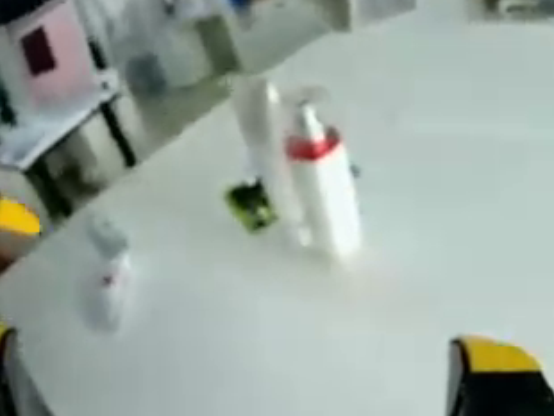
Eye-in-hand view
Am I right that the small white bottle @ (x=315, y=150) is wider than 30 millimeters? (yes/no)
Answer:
yes
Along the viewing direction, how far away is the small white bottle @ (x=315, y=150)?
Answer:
Approximately 29.6 centimeters.
